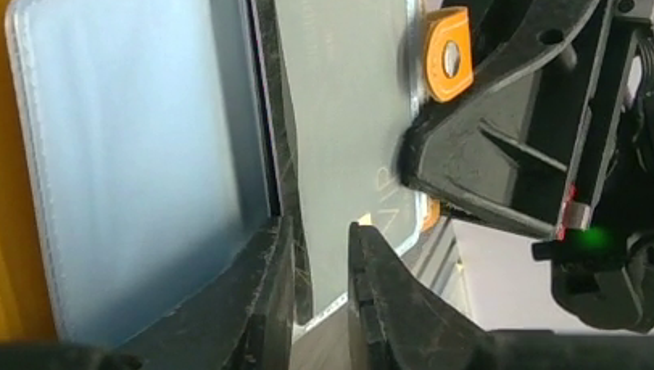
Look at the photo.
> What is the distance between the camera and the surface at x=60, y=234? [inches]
4.1
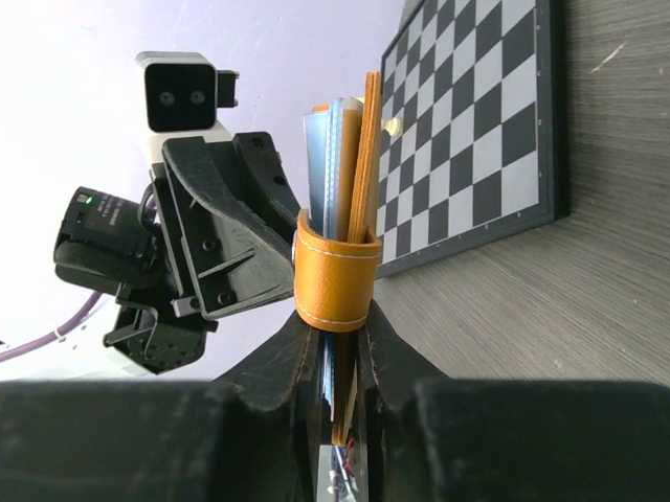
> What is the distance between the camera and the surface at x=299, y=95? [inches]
27.9
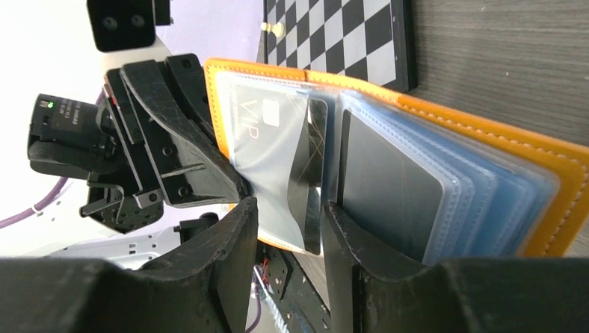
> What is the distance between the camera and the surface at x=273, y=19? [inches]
20.9
